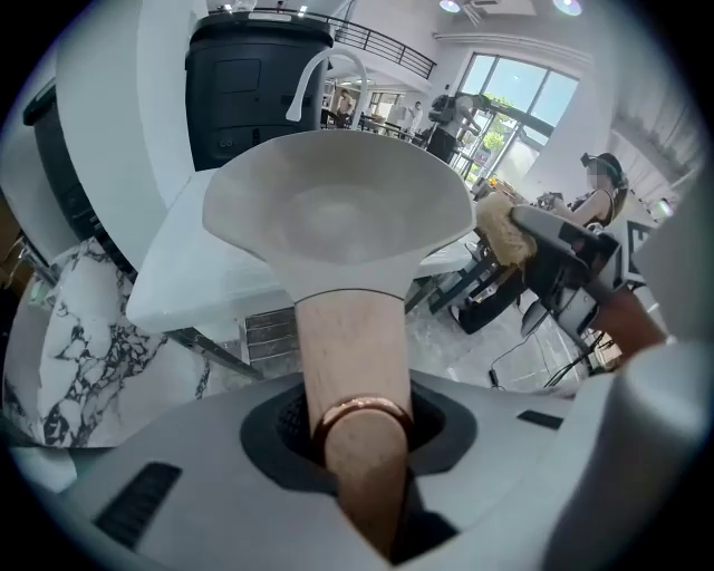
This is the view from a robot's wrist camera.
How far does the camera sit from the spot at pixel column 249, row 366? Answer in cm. 55.7 cm
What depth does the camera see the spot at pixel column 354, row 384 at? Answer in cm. 6.7 cm
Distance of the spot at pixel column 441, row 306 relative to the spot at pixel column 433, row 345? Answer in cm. 30.9 cm
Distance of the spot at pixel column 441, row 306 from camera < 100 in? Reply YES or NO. YES
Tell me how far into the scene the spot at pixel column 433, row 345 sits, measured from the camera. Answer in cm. 116.8 cm
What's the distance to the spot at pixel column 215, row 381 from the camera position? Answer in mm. 664 mm
